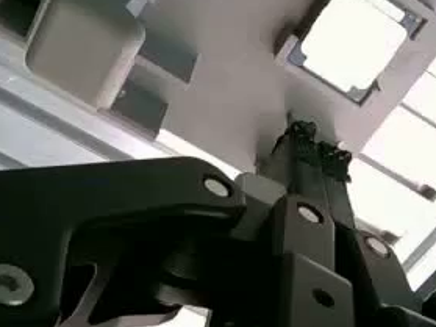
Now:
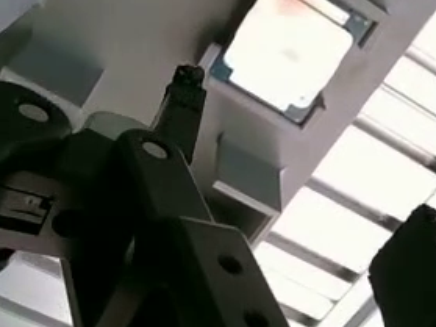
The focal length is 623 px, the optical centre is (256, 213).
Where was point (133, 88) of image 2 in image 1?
[221, 71]
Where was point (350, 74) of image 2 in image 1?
[403, 62]
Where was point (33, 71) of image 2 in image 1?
[149, 53]
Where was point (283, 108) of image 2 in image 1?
[346, 89]
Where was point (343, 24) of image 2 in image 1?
[399, 20]
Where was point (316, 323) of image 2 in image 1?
hidden
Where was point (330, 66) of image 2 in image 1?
[387, 55]
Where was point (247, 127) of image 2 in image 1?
[313, 106]
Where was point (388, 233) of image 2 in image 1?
[424, 203]
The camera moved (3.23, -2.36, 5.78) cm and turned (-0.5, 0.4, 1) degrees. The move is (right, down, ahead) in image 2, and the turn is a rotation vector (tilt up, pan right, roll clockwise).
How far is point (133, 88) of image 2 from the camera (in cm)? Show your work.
Same point in image 1: (221, 71)
Lens distortion: small
With the camera's turn undone = (221, 71) rotated by (0.5, -0.4, -1) degrees = (214, 66)
Parallax in x = 214 − 133 = 81 px
Pixels from centre = 214 − 256 = -42 px
Depth = (focal length × move right − pixels from centre × move ahead) / parallax = (623 × 3.23 − (-42) × 5.78) / 81 = (2012.29 − (-242.76)) / 81 = 2255.05 / 81 = 27.8 cm
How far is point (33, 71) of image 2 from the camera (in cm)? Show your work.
Same point in image 1: (149, 53)
Lens distortion: small
With the camera's turn undone = (149, 53) rotated by (0.5, -0.4, -1) degrees = (141, 49)
Parallax in x = 141 − 33 = 108 px
Pixels from centre = 141 − 256 = -115 px
Depth = (focal length × move right − pixels from centre × move ahead) / parallax = (623 × 3.23 − (-115) × 5.78) / 108 = (2012.29 − (-664.7)) / 108 = 2676.99 / 108 = 24.8 cm
